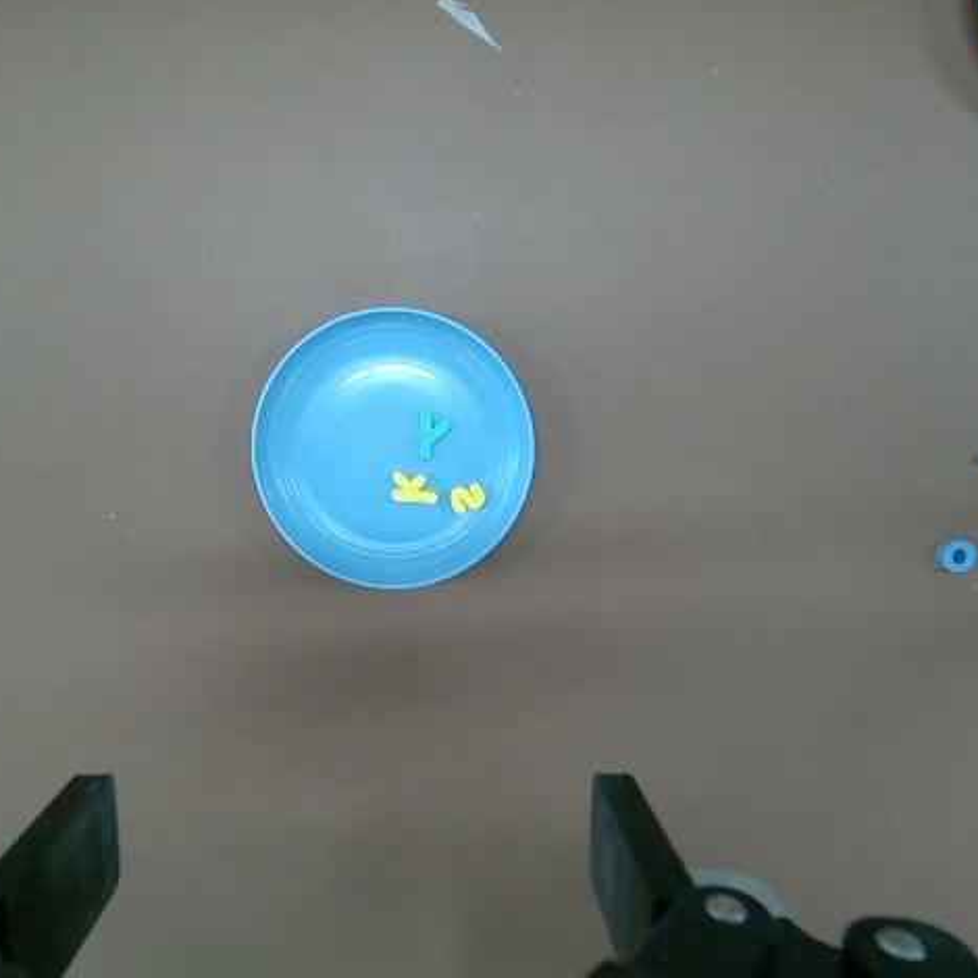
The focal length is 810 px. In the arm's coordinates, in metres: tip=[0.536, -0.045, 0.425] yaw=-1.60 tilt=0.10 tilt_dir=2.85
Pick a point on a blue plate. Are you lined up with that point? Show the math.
Blue plate: at (394, 442)
Where the gripper would land: (408, 468)
Gap right in the image ≈ -0.009 m
Gap up in the image ≈ 0.019 m
Image right, in the arm's axes = (cos(yaw), sin(yaw)) = (cos(-1.60), sin(-1.60)) = (-0.029, -1.000)
Image up, in the arm's axes = (-sin(yaw), cos(yaw)) = (1.000, -0.029)
Move = gap right × image right + gap up × image up = -0.009 × (-0.029, -1.000) + 0.019 × (1.000, -0.029) = (0.019, 0.008) m
Target = tip + move = (0.536, -0.045) + (0.019, 0.008) = (0.555, -0.037) m
Length of the move = √(0.019² + 0.008²) = 0.021 m
Lined up (within 0.02 m)? 0.021 ≥ 0.02, so no
